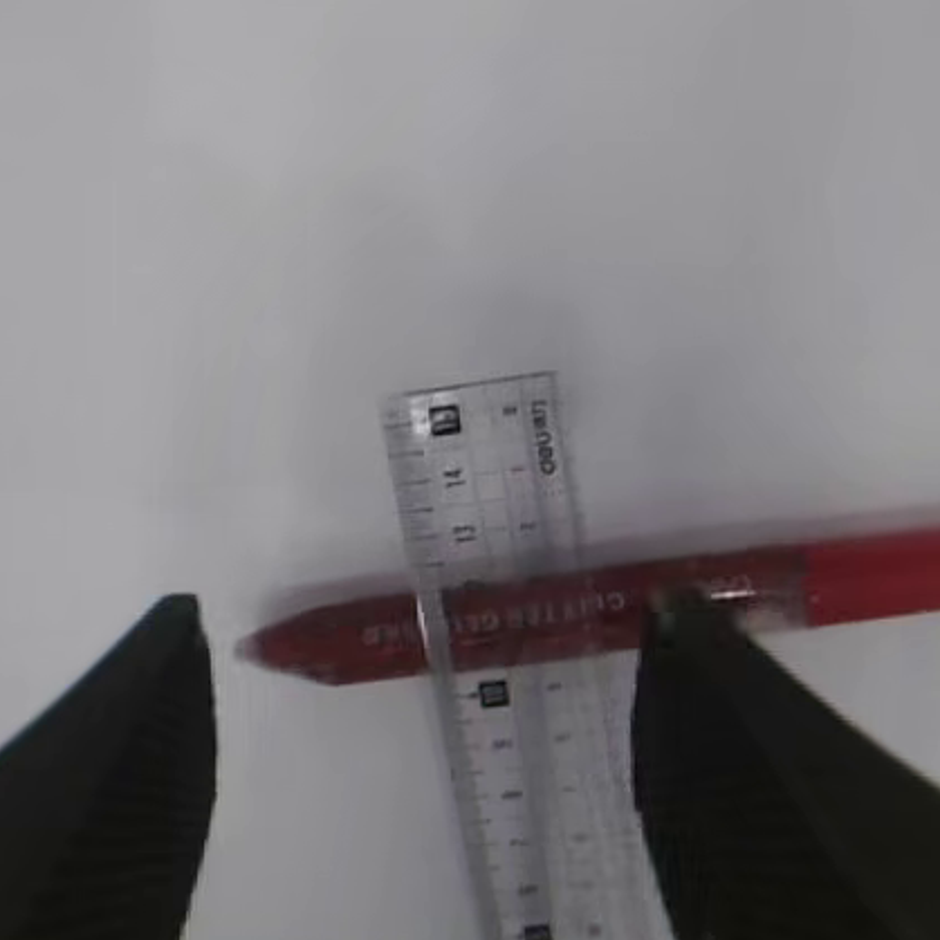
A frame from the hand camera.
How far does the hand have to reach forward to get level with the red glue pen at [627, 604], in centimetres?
5.4 cm
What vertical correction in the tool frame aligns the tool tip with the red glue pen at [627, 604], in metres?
0.037 m down
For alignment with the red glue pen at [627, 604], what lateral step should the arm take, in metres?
0.036 m right
